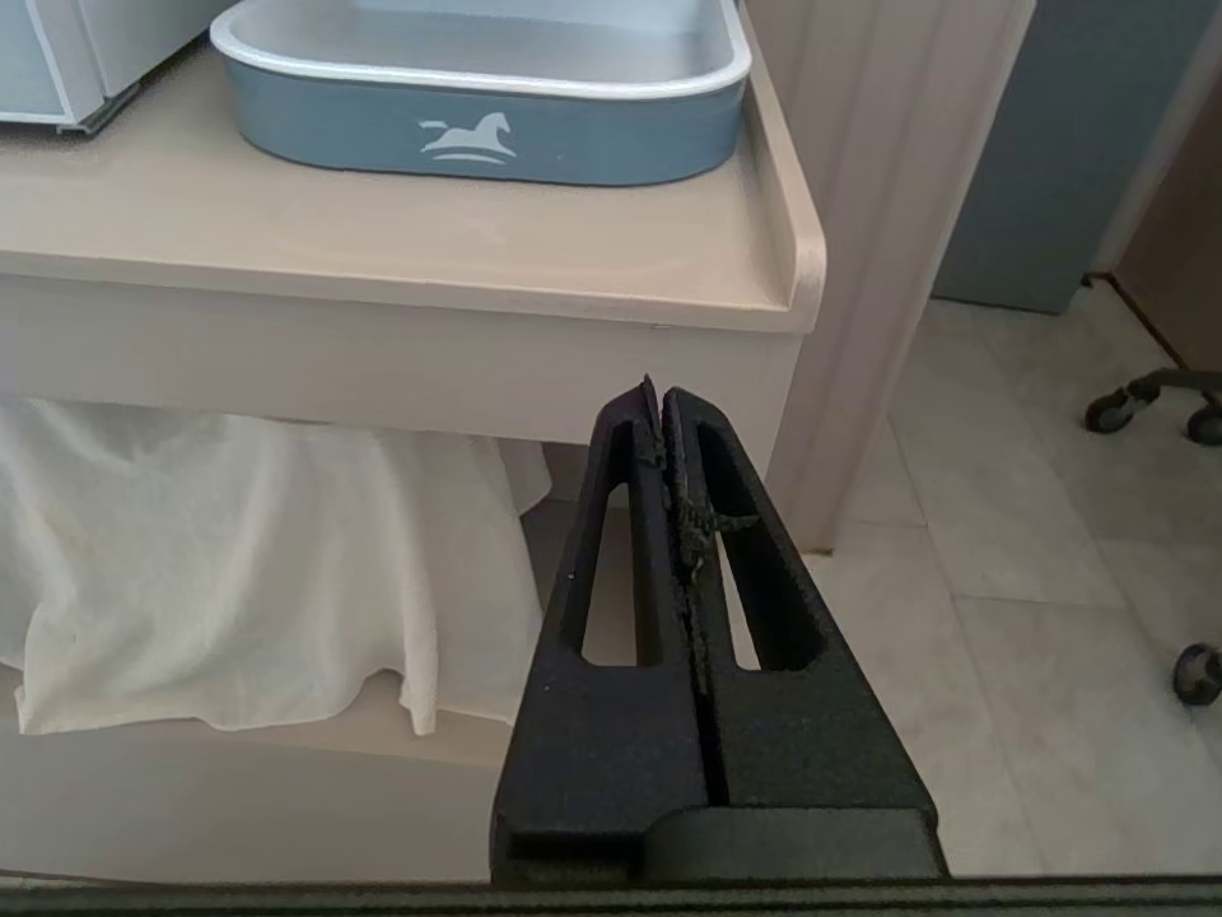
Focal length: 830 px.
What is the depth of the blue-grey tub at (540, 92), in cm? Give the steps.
True size ≈ 30.4 cm
Edge pixels: (234, 92), (744, 92)
Size in pixels = 744 − 234 = 510 px
Depth = focal length × true size ÷ size in pixels = 830 × 30.4 ÷ 510 = 49.5 cm
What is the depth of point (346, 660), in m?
0.74
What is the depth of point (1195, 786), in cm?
118.0
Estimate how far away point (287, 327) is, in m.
0.43
